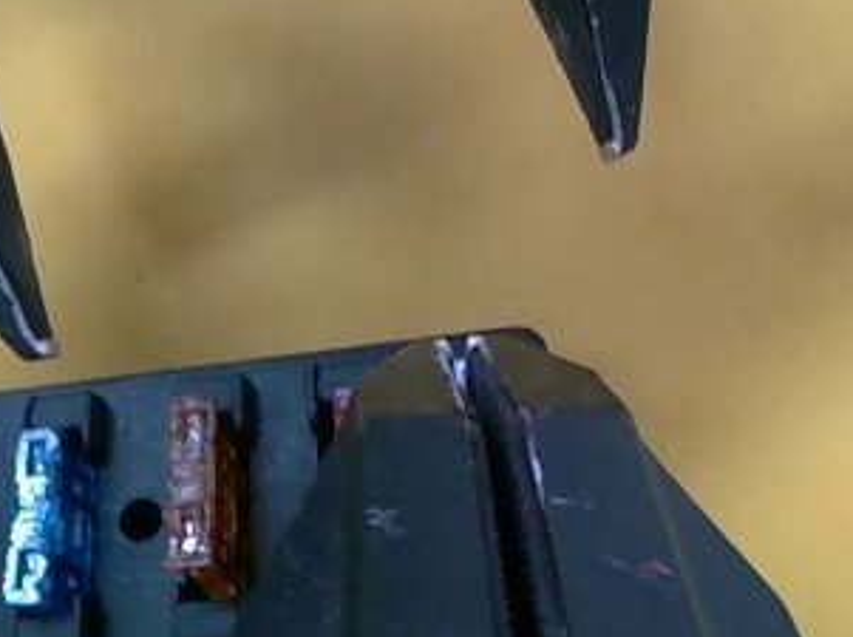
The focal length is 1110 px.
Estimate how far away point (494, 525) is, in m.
0.069
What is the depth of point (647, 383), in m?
0.145
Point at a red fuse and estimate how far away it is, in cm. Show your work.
Position in the image: (202, 460)
Edge pixels: (202, 397), (202, 587)
Apparent size = 587 − 397 = 190 px
Real size ≈ 2.0 cm
Distance = focal length × real size / apparent size = 1110 × 2.0 / 190 = 11.7 cm
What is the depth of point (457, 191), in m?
0.160
